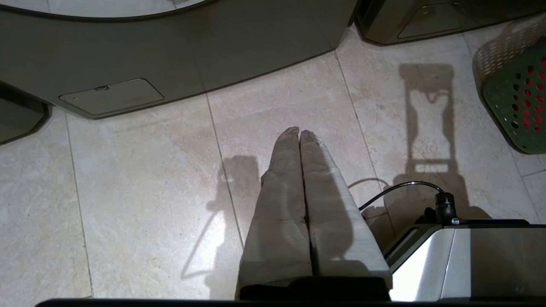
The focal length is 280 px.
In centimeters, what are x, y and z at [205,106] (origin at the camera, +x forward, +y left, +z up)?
(66.4, 16.5, 11.3)

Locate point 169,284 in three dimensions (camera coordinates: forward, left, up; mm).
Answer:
(595, 226, -280)

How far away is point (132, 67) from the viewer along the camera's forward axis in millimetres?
476

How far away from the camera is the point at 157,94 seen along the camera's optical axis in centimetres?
59.0

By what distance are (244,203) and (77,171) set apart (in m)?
0.387

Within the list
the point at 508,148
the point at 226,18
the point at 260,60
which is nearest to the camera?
the point at 226,18

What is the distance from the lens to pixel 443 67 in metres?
0.695

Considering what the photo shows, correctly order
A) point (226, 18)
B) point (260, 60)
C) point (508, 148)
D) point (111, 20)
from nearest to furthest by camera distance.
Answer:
1. point (111, 20)
2. point (226, 18)
3. point (260, 60)
4. point (508, 148)

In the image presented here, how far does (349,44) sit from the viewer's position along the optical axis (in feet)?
2.296

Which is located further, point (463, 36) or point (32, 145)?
point (463, 36)

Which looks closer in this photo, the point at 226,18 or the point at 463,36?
the point at 226,18

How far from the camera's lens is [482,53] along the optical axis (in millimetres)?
703

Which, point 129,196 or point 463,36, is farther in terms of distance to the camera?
point 463,36

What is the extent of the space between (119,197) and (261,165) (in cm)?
32.6

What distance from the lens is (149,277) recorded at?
59.7 centimetres

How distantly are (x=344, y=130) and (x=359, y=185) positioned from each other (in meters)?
0.133

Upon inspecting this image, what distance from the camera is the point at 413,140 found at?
0.661m

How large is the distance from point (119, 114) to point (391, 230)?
2.219 ft

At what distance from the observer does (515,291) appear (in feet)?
1.218

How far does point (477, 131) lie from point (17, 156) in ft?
3.524

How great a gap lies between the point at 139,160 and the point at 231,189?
22.3 cm

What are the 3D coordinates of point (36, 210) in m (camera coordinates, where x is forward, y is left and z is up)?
(0.615, 0.532, -0.127)

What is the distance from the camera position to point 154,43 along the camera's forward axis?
433 mm
